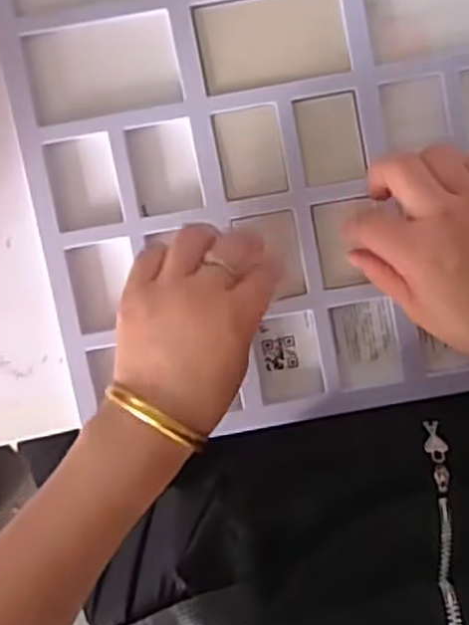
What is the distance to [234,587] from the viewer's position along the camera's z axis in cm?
44.3

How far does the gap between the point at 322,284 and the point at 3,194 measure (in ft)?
0.681

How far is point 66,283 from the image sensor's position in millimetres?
479

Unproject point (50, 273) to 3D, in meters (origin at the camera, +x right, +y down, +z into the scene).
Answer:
(-0.114, -0.026, 0.479)

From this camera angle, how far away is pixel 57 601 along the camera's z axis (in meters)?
0.400

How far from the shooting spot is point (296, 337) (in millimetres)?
488

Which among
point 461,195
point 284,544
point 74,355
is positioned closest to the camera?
point 461,195

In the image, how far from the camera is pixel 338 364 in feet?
1.568

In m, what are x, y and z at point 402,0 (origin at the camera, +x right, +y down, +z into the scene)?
(0.103, -0.192, 0.437)

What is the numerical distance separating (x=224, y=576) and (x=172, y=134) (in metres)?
0.265

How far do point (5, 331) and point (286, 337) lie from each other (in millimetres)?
182

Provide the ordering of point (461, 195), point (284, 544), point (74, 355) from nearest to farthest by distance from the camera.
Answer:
point (461, 195) → point (284, 544) → point (74, 355)

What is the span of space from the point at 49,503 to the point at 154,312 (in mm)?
111

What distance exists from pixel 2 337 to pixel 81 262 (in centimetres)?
7.5

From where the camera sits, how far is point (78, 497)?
1.313 feet

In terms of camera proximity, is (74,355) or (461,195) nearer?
(461,195)

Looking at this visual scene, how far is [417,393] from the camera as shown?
0.474m

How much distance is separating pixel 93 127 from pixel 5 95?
0.056 metres

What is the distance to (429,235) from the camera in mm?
380

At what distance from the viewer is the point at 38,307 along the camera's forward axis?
0.492 meters

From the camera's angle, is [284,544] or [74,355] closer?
[284,544]

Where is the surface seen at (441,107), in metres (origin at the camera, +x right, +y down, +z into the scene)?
(0.127, -0.126, 0.440)

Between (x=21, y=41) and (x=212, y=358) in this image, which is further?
(x=21, y=41)
